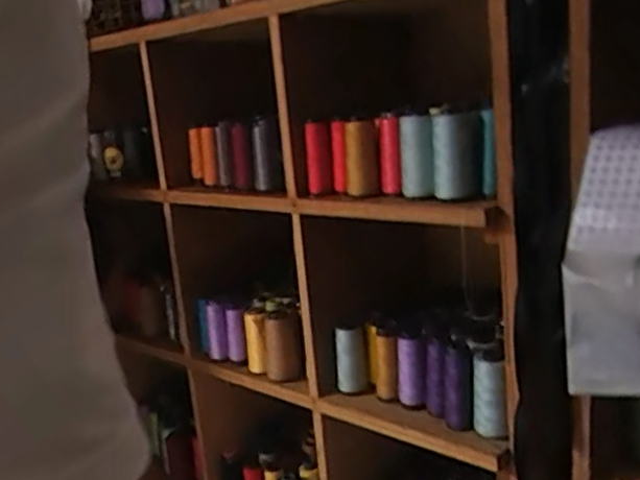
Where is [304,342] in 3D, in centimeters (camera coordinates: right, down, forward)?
(-2.5, 16.9, 112.7)

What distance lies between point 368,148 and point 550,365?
1.210 ft

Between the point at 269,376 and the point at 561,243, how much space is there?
623 mm

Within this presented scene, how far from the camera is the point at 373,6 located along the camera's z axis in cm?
86.7

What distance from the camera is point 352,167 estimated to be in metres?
0.956

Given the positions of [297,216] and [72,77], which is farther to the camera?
[297,216]

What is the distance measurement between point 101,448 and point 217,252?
1.086m

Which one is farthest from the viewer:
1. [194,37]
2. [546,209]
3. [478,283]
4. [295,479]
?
[295,479]

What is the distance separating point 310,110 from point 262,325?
38.9 cm

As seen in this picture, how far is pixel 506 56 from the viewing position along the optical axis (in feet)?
2.440

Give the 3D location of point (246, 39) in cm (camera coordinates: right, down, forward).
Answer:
(-10.8, -29.9, 102.4)

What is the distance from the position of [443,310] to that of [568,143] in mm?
408

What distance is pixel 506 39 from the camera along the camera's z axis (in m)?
0.735

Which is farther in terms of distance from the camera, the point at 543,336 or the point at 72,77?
the point at 543,336

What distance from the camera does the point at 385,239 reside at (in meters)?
1.080

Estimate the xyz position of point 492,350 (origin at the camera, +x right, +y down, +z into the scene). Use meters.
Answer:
(0.226, 0.145, 0.894)

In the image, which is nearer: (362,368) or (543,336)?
(543,336)

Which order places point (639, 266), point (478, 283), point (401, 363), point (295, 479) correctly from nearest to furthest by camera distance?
point (639, 266)
point (478, 283)
point (401, 363)
point (295, 479)

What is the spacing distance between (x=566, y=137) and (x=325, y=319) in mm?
579

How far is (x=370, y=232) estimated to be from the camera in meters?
1.097

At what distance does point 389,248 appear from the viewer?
1080 mm

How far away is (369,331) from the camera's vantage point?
105.7 centimetres

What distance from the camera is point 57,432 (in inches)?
9.78
